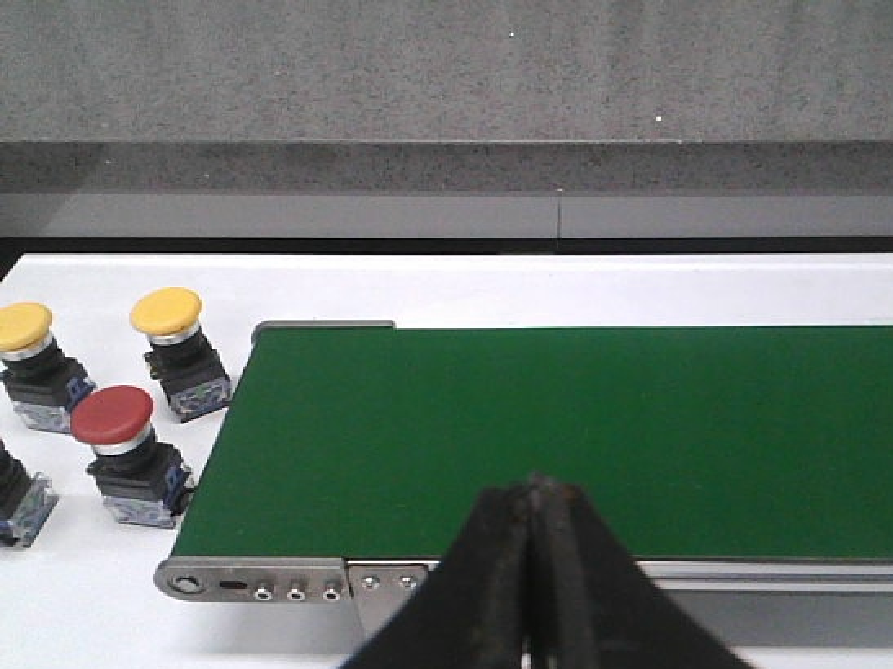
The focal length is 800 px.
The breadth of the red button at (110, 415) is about 4 centimeters.
